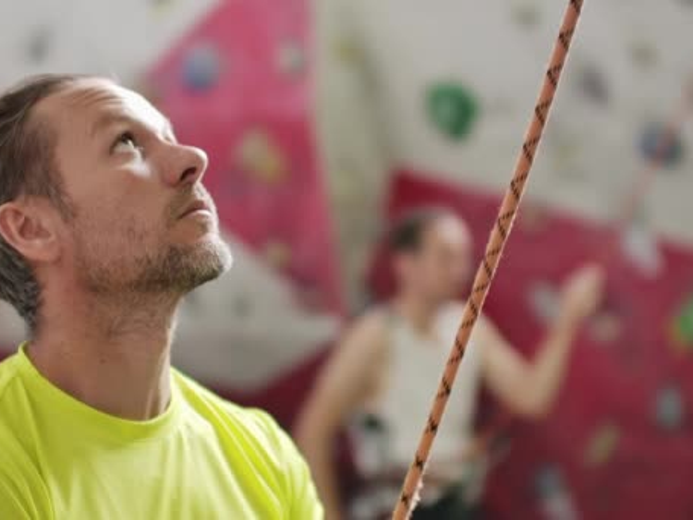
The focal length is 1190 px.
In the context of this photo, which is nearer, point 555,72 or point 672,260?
point 555,72

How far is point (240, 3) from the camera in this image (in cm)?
212

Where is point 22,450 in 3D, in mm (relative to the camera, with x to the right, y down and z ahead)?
(-229, 134, 832)

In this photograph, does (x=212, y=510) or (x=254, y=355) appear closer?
(x=212, y=510)

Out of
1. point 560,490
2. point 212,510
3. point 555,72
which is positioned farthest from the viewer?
point 560,490

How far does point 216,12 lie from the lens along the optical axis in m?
2.09

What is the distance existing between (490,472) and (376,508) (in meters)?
0.26

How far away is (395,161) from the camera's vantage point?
2.30 m

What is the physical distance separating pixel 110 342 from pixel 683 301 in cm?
165

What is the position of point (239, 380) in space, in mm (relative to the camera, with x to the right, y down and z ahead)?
(-191, 215, 2111)

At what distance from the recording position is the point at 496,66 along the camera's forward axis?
7.44 ft

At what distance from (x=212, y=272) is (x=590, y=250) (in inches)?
59.2

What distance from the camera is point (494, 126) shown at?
2.29 metres

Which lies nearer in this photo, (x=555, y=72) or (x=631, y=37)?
(x=555, y=72)

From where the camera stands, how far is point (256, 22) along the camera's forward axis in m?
2.12

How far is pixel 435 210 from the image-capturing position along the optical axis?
2.23 meters

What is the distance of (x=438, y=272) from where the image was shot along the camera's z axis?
2.18 meters

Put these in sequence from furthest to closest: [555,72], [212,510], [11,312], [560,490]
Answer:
1. [560,490]
2. [11,312]
3. [212,510]
4. [555,72]

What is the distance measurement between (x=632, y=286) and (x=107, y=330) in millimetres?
1574

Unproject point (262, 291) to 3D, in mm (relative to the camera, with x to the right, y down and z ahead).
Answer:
(-148, 55, 2085)

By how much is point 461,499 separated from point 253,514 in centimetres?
128

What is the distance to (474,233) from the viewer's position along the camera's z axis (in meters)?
2.30

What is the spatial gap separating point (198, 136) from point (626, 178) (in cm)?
85
